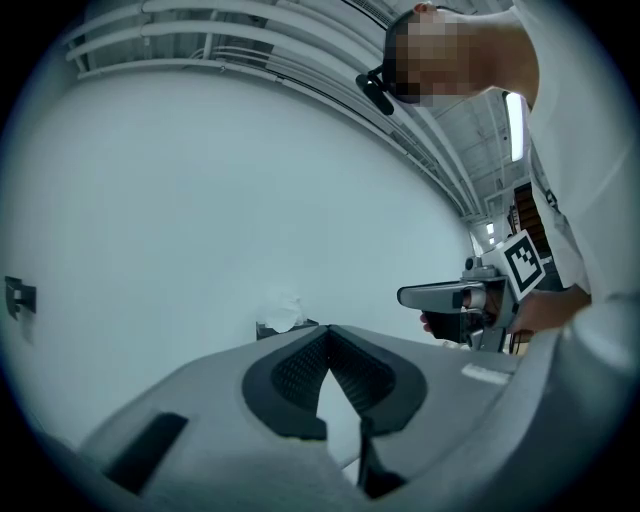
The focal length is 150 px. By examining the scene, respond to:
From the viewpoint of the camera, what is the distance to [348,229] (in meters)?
0.71

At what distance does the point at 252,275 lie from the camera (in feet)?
1.49

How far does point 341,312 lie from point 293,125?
40.34 inches

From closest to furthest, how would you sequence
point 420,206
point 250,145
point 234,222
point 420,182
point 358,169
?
point 234,222 < point 250,145 < point 358,169 < point 420,206 < point 420,182

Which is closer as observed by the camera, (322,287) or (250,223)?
(250,223)

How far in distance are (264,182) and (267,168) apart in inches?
3.12

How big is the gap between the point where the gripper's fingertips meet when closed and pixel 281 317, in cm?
32.9

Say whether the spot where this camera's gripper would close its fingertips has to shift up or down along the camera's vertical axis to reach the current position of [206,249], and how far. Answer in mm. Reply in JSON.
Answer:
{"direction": "up", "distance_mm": 70}

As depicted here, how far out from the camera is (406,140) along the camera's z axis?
132.4 centimetres

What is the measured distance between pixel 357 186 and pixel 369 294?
61.7cm

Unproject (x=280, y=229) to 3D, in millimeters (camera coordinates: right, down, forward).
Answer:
(-151, -93, 539)

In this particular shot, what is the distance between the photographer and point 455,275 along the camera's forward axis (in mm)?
1491

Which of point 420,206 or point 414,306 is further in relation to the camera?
point 420,206

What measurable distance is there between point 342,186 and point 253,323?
0.76m

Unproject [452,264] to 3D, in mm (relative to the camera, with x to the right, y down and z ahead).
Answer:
(1591, 117, 1499)

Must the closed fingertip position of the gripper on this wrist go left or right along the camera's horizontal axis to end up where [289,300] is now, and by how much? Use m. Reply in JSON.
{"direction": "left", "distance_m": 0.100}

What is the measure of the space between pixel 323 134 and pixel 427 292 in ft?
3.53

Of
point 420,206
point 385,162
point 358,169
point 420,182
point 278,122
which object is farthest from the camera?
point 420,182

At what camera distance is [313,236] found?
603 mm

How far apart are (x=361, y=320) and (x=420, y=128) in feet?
5.71

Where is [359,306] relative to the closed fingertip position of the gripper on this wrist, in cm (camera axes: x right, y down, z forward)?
(15.9, 17.5, 52.7)

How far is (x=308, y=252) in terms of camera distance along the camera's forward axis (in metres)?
0.57

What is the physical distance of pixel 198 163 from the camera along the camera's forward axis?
0.42 m

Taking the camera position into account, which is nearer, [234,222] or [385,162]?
[234,222]

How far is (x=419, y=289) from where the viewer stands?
13.7cm

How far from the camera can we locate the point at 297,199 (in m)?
0.61

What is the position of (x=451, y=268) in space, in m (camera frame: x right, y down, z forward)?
(1.513, 0.159, 1.439)
